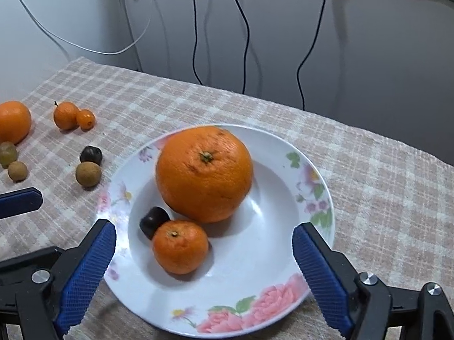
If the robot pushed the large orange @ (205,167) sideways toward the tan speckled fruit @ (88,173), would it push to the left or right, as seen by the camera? Left
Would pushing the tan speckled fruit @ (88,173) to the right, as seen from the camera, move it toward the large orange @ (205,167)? Yes
